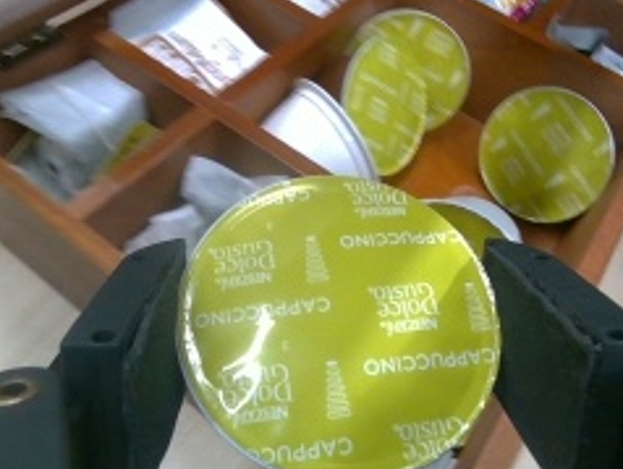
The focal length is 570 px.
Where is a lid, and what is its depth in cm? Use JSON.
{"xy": [338, 344], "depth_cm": 7.9}
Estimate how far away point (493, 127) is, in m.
0.24
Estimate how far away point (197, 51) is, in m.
0.22
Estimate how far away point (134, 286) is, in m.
0.08
